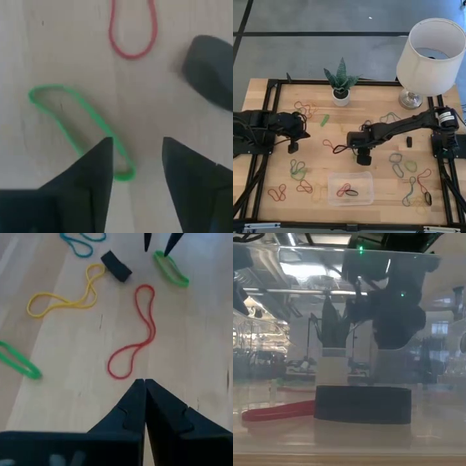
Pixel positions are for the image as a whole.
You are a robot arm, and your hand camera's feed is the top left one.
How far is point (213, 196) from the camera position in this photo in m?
0.06

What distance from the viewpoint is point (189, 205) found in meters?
0.08

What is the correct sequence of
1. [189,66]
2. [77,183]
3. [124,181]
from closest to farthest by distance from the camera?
[77,183]
[189,66]
[124,181]

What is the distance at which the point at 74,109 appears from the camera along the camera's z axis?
124 millimetres

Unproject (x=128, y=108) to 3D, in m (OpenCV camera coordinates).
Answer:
(0.007, -0.005, 0.125)

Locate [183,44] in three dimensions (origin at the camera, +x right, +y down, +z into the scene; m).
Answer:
(0.039, -0.042, 0.122)

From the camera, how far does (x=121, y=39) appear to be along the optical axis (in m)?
0.12

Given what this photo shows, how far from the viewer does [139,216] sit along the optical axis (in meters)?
0.14

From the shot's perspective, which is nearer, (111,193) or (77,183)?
(77,183)

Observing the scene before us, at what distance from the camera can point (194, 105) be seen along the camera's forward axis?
4.99 inches

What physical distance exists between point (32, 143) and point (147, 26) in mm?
96

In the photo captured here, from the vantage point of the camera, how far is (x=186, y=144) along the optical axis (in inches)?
5.11

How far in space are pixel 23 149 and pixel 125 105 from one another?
66mm

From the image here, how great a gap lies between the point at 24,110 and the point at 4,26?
0.157 ft

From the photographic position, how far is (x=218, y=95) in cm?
11.5

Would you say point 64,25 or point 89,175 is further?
point 64,25

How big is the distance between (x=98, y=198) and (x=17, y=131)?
0.07 metres

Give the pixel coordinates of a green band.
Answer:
(77, 126)
